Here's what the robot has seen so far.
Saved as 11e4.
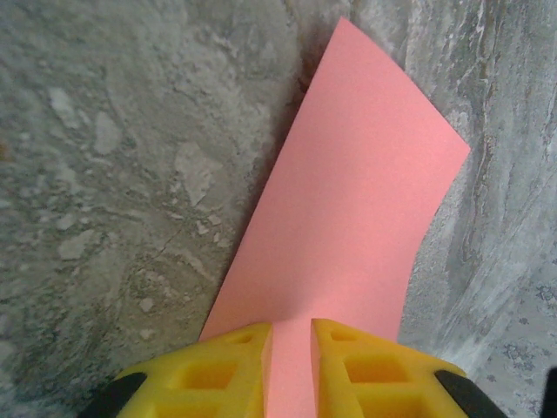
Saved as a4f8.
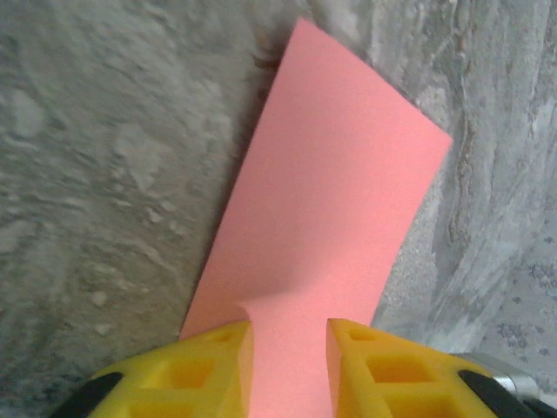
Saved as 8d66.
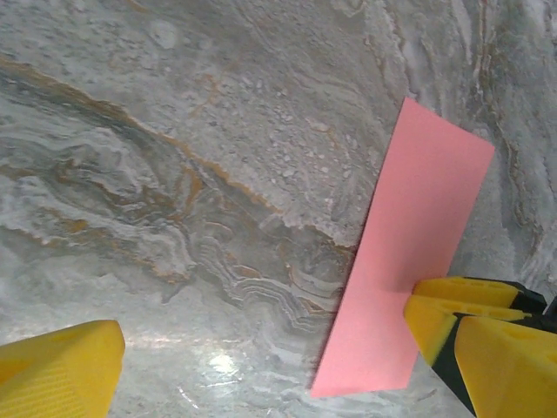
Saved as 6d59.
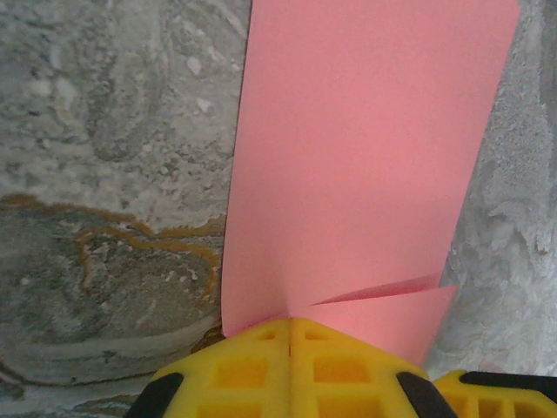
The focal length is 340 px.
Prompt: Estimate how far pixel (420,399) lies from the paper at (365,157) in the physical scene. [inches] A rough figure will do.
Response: roughly 2 inches

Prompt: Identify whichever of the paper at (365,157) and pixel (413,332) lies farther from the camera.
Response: pixel (413,332)

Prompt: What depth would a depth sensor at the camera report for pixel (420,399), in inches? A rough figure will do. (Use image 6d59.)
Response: roughly 2 inches

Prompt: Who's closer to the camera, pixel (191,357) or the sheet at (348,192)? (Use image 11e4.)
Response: pixel (191,357)

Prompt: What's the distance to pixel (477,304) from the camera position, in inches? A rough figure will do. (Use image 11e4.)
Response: roughly 11 inches

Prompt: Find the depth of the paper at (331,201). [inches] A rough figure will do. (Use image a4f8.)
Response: roughly 4 inches

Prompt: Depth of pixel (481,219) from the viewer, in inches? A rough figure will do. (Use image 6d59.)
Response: roughly 6 inches

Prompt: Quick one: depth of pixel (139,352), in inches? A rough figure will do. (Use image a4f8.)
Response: roughly 3 inches

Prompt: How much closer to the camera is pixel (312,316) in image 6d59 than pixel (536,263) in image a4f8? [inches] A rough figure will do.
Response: 19 inches

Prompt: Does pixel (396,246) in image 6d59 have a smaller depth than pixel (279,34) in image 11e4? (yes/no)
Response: no

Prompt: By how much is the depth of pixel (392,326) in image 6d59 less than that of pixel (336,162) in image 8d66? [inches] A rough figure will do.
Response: 2 inches

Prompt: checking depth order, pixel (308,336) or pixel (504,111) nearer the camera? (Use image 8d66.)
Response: pixel (308,336)

